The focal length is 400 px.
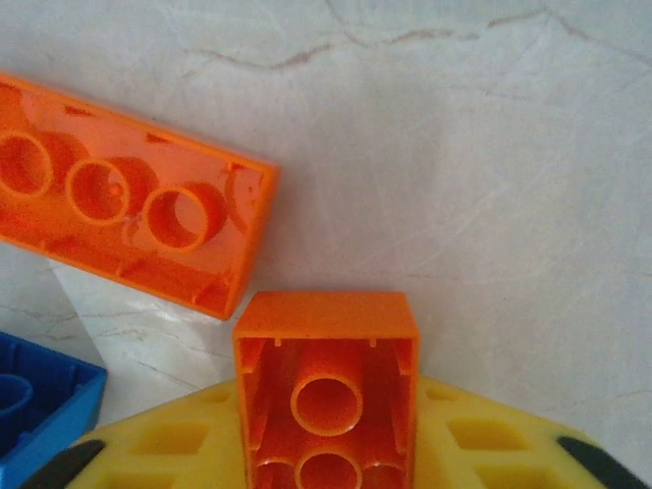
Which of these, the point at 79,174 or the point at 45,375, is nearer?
the point at 79,174

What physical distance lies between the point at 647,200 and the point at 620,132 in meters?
0.015

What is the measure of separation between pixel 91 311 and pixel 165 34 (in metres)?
0.066

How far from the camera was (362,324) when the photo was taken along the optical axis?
7.2 cm

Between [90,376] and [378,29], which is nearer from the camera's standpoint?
[378,29]

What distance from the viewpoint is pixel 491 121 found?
0.256ft

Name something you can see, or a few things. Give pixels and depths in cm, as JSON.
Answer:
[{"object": "orange brick", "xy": [328, 392], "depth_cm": 8.1}]

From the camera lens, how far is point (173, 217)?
8.4 centimetres

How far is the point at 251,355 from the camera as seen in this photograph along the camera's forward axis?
7.4 centimetres

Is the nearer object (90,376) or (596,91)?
(596,91)

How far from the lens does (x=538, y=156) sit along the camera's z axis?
0.258ft

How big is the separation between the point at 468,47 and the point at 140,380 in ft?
0.348

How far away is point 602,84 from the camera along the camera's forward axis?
7.4 centimetres

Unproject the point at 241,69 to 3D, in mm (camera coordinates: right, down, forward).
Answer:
(-16, -35, 80)

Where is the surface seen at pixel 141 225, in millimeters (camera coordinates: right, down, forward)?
(-37, -4, 83)

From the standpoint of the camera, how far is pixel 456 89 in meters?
0.077

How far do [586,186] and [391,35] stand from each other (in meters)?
0.049

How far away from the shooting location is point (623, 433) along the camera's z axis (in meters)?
0.091
